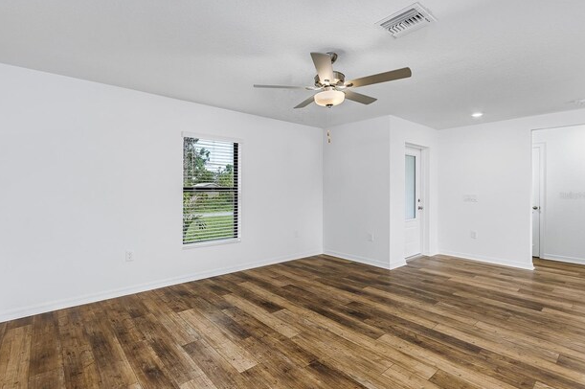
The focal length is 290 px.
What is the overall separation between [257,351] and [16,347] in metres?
2.03

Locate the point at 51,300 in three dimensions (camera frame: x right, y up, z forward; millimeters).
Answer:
(-2622, -1150, 3085)

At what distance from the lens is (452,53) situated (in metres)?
2.66

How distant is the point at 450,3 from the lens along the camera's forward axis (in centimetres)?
196

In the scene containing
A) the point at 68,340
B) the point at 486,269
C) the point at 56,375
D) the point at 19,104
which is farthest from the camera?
the point at 486,269

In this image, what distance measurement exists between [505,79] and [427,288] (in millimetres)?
2677

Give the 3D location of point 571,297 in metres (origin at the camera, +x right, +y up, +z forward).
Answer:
(3.40, -1.26, 3.59)

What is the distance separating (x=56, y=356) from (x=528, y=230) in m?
6.42

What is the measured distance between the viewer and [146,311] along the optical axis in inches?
122

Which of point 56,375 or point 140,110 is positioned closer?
point 56,375

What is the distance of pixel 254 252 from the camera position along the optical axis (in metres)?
4.90

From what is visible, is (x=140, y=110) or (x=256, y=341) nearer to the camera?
(x=256, y=341)

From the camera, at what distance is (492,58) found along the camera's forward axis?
2774 millimetres

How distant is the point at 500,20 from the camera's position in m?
2.17

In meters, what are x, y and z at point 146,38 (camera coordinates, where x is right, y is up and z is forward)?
(-1.22, 1.30, 2.39)

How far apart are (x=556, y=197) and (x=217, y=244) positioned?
6.20 meters

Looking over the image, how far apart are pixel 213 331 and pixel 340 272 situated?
8.11 ft

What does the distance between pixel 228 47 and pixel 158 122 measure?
182 centimetres

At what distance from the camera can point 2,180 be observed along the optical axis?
9.32 ft

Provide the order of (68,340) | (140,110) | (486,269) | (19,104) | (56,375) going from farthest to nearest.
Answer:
(486,269)
(140,110)
(19,104)
(68,340)
(56,375)

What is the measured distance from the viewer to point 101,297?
3.38 m

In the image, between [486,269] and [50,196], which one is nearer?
[50,196]

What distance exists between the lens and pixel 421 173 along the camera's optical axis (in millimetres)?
5868
